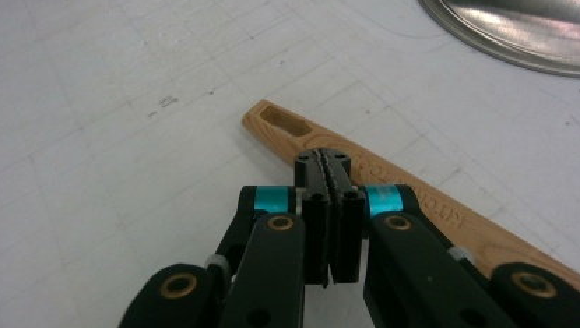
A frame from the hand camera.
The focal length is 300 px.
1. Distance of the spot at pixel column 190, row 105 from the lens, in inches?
5.6in
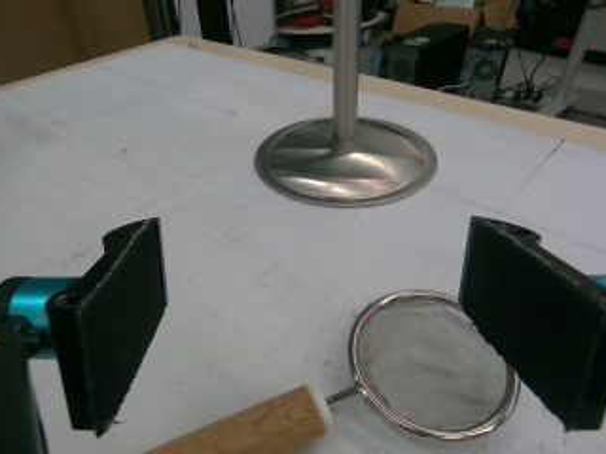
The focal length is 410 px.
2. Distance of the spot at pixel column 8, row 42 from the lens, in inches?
59.0in
